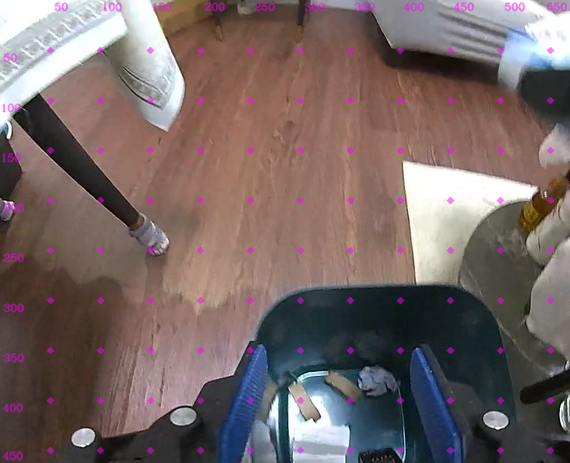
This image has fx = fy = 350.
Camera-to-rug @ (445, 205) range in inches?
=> Close to 27.6 in.
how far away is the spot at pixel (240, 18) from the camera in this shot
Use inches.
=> Looks like 51.2 in.
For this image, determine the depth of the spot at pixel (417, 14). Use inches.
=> It's about 32.6 in away.
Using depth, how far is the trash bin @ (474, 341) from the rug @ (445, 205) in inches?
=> Around 18.3 in, point to point.
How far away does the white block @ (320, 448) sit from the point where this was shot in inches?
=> 15.8 in, roughly.
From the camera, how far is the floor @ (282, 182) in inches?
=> It's 29.2 in away.
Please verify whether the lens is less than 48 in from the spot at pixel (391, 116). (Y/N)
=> Y.
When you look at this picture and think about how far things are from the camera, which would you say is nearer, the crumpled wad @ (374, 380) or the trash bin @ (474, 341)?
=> Closer: the trash bin
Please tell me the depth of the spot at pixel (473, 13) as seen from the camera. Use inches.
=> About 30.3 in.
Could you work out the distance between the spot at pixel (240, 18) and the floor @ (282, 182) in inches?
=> Estimated: 39.9 in.
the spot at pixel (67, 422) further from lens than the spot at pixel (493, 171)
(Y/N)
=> N.
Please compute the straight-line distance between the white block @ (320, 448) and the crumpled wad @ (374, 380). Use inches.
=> 5.2 in
